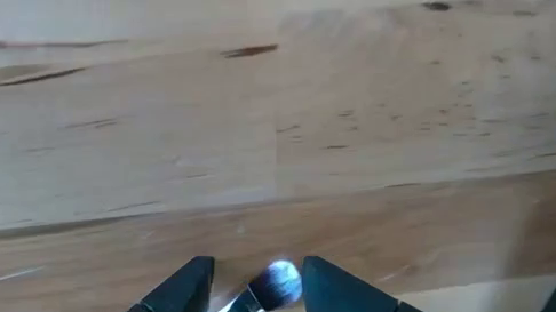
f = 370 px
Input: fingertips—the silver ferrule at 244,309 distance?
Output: 1.5 cm
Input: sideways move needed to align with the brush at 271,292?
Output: 0.3 cm right
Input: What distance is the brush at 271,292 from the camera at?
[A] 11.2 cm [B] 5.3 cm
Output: A
